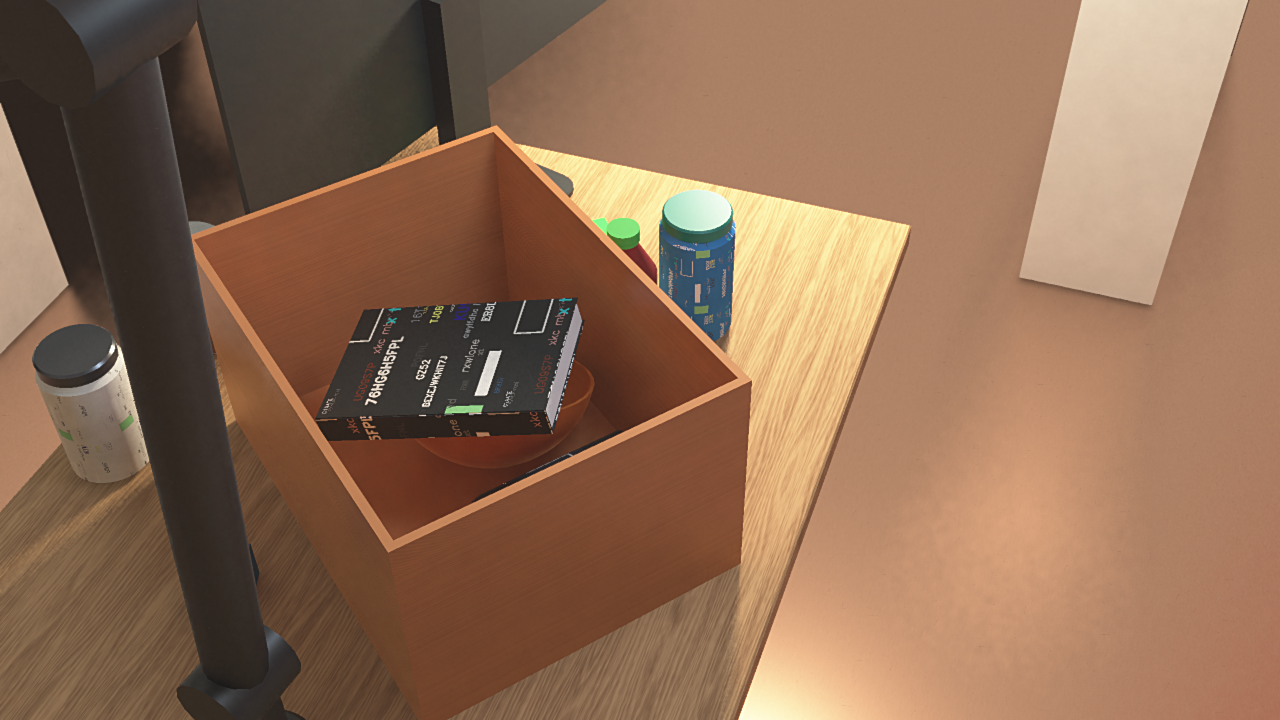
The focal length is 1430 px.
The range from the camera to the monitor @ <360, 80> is 135 centimetres.
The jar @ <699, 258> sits 134 centimetres from the camera.
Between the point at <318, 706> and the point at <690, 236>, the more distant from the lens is the point at <690, 236>.
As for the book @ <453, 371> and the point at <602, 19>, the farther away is the point at <602, 19>.
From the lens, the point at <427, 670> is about 106 centimetres away.
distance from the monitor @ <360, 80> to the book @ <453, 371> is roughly 34 centimetres
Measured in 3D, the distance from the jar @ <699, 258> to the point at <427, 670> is 48 centimetres.
